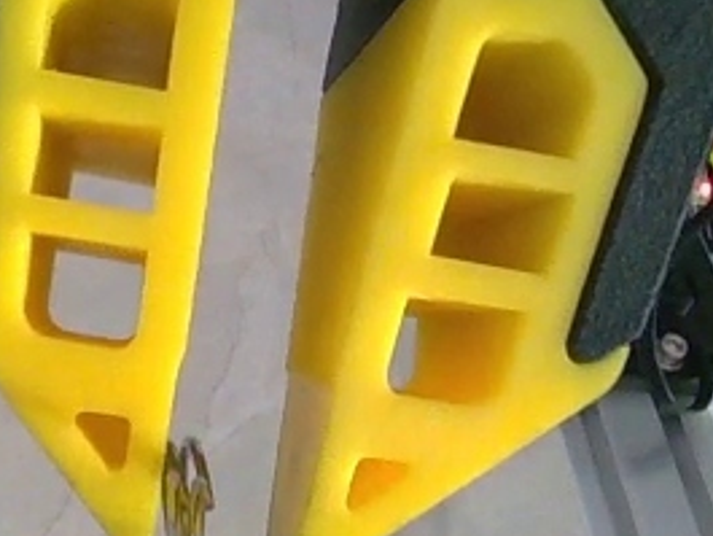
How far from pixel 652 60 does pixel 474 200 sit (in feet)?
0.06

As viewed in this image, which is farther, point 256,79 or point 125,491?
point 256,79

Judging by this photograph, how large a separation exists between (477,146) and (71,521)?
0.26 meters

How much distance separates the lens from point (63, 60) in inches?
3.62

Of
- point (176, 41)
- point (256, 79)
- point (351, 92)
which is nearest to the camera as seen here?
point (176, 41)

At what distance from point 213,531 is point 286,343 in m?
0.08

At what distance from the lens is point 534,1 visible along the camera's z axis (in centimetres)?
9.1

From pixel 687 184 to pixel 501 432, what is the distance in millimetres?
28

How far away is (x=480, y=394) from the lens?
0.336 feet

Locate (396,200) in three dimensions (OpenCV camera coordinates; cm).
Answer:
(0.3, -0.6, 9.4)

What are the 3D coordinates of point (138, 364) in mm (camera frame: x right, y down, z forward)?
(-19, 9, 93)

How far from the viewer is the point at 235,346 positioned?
377mm

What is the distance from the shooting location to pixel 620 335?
101 millimetres

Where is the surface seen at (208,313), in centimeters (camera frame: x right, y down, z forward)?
(-5.4, 1.7, 38.4)

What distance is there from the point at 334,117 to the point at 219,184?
1.015 ft

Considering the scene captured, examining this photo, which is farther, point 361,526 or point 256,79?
point 256,79

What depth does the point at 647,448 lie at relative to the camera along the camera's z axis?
1.280ft

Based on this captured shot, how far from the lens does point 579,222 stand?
0.10m

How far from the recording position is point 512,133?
102mm

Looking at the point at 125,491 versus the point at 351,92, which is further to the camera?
the point at 351,92

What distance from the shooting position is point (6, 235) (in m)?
0.09

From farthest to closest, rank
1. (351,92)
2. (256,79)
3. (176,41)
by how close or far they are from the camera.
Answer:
(256,79), (351,92), (176,41)

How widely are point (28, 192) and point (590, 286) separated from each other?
0.05m
